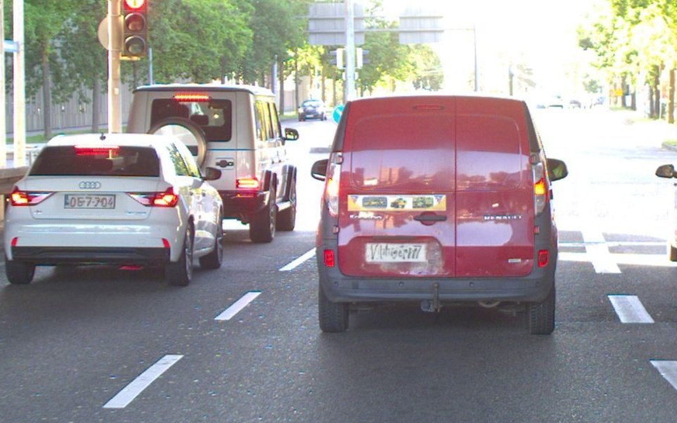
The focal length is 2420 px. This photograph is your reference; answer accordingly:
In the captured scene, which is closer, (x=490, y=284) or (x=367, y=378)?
(x=367, y=378)

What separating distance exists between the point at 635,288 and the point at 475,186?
5881 mm

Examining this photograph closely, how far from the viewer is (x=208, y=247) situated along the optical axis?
22.8 metres

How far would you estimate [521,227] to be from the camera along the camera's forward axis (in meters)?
17.4

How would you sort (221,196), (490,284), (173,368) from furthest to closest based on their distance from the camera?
(221,196) → (490,284) → (173,368)

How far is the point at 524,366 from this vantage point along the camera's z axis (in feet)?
52.3

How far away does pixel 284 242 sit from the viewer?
30092 millimetres

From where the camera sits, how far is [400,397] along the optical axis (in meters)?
14.0

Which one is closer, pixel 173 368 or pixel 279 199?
pixel 173 368

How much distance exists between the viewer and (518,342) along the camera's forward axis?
17.7m

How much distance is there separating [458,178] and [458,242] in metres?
0.46

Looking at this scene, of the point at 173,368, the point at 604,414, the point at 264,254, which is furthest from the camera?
the point at 264,254

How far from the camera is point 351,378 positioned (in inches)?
594

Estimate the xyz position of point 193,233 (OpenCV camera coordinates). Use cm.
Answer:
(-133, 20, 2232)

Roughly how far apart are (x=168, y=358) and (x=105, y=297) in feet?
19.7

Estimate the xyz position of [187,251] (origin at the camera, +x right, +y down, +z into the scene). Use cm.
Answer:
(-139, 37, 2234)

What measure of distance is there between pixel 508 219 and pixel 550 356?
1.17 metres

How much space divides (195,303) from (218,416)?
26.2 ft

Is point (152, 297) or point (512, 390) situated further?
point (152, 297)

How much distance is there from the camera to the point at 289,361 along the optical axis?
16.2 meters

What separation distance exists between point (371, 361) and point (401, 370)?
30.3 inches

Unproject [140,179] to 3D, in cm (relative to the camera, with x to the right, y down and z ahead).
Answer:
(-183, -29, 2237)

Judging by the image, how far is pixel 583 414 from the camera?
1328 centimetres
